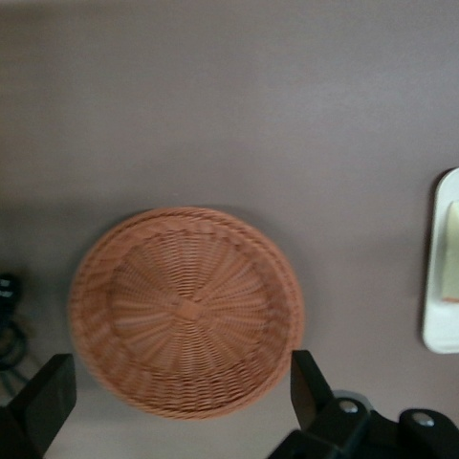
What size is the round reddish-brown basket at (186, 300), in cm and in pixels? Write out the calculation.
Real span ≈ 29.0 cm
Opposite edges: (70, 313), (303, 313)
Span in the image = 303 - 70 = 233 px
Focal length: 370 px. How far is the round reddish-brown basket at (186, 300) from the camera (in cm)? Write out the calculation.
Depth = focal length × real span / span in the image = 370 × 29.0 / 233 = 46.1 cm
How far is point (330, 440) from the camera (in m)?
0.086
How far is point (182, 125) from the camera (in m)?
0.459
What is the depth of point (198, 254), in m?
0.481
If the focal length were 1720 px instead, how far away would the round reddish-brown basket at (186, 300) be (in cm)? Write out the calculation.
Depth = focal length × real span / span in the image = 1720 × 29.0 / 233 = 214.1 cm
